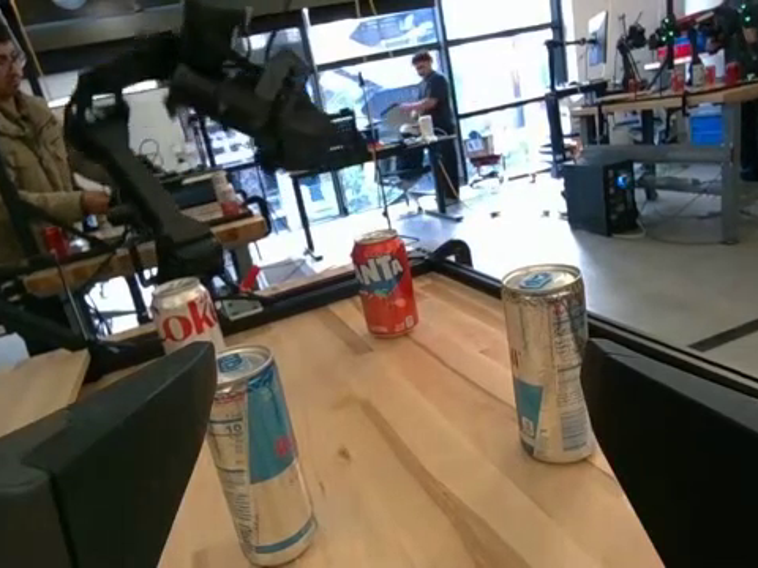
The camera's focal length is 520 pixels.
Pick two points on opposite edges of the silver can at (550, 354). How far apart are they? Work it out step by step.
True size: about 13.9 cm
Edge pixels: (540, 265), (562, 461)
Apparent size = sqrt((562 - 540)^2 + (461 - 265)^2) = 197 px
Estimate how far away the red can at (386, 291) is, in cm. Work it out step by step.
True size: about 12.6 cm
Edge pixels: (374, 233), (396, 335)
Apparent size = sqrt((396 - 374)^2 + (335 - 233)^2) = 104 px
Distance = focal length * true size / apparent size = 520 * 12.6 / 104 = 63.0 cm
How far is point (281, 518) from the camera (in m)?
0.320
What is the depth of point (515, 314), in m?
0.339
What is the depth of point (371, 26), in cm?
418.3
